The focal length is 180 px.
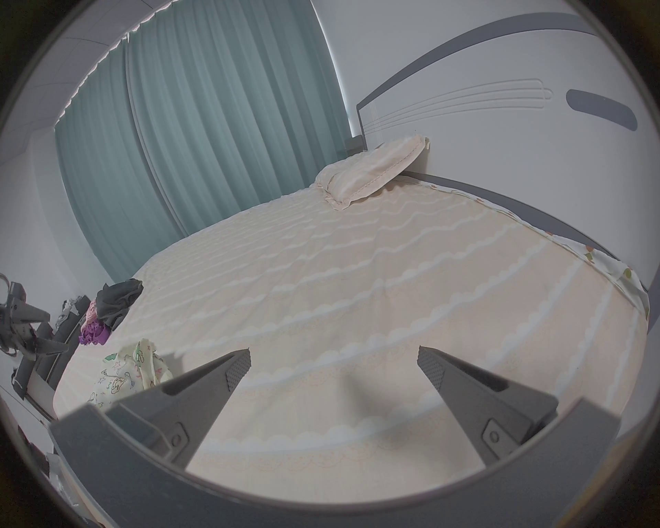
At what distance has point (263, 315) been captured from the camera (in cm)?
26.7

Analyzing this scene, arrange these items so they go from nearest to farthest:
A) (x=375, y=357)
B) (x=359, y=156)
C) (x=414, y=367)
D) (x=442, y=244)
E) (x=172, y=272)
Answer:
(x=414, y=367)
(x=375, y=357)
(x=442, y=244)
(x=172, y=272)
(x=359, y=156)

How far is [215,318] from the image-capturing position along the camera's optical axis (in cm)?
29.2

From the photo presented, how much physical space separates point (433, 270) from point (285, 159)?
1.462 metres

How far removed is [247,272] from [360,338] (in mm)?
314

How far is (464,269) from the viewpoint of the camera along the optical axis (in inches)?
8.74

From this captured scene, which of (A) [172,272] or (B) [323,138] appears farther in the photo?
(B) [323,138]

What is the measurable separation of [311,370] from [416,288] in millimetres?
168

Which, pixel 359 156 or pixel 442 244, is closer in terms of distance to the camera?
pixel 442 244

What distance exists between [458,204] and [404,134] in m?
0.468

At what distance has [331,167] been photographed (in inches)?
37.64

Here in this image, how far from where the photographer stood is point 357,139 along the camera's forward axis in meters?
1.167

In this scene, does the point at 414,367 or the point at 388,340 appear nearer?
the point at 414,367

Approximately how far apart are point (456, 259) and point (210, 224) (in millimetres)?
1797

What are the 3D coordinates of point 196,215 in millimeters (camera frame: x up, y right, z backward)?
(456, -1215, -1356)

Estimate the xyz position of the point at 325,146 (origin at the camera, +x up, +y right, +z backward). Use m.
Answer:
(1.013, -0.040, -1.358)

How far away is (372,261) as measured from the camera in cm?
29.9

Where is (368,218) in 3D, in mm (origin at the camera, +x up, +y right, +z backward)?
(122, 101, -449)

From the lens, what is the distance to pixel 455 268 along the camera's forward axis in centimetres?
22.9

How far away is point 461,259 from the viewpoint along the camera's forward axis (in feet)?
0.787

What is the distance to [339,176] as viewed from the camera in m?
0.643

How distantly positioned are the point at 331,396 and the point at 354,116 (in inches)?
61.41

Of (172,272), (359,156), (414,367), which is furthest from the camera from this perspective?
(359,156)
